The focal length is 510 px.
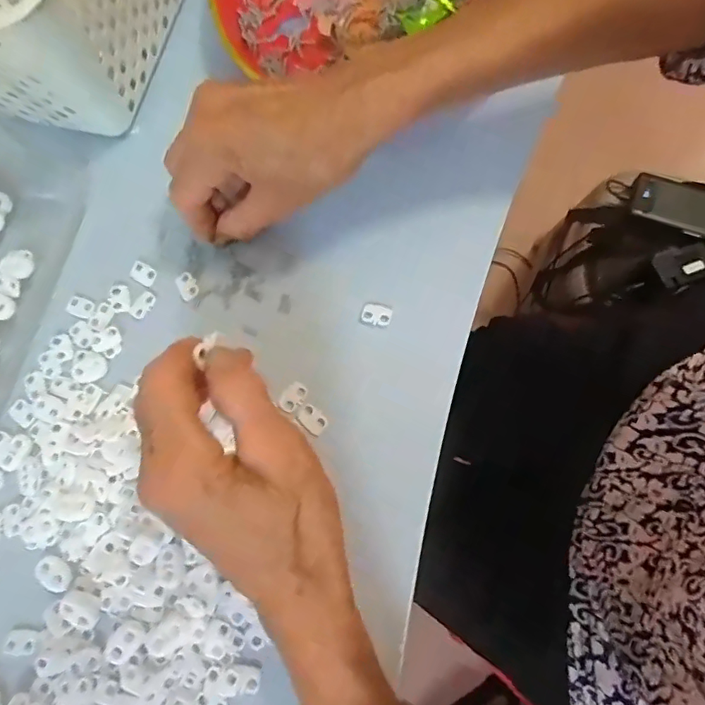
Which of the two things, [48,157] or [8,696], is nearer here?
[8,696]

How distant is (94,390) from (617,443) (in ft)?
1.12

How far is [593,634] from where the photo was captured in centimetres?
36.1

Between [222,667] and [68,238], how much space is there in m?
0.28

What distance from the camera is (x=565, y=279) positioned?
75.1cm

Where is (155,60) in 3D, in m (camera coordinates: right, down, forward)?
(-0.137, -0.203, 0.355)

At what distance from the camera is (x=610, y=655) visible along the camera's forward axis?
349mm

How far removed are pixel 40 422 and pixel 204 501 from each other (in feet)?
0.59

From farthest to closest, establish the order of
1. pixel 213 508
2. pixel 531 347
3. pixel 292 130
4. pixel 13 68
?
1. pixel 531 347
2. pixel 13 68
3. pixel 292 130
4. pixel 213 508

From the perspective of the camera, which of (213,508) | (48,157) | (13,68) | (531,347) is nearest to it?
(213,508)

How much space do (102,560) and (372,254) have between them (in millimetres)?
233

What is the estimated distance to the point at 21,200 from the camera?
34.1 centimetres

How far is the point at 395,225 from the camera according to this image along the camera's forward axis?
1.021 ft

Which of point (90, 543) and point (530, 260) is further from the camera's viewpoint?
point (530, 260)

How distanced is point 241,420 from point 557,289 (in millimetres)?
666

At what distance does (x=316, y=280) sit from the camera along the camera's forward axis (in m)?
0.32

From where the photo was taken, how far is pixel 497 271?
1.10 metres

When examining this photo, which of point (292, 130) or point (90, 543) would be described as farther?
point (90, 543)

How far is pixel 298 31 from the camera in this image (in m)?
0.36

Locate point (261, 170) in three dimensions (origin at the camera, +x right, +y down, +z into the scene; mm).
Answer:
(-47, -92, 260)

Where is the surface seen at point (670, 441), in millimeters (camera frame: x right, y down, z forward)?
(202, 57, 325)

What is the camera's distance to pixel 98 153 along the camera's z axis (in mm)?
349

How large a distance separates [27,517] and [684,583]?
36.5 centimetres
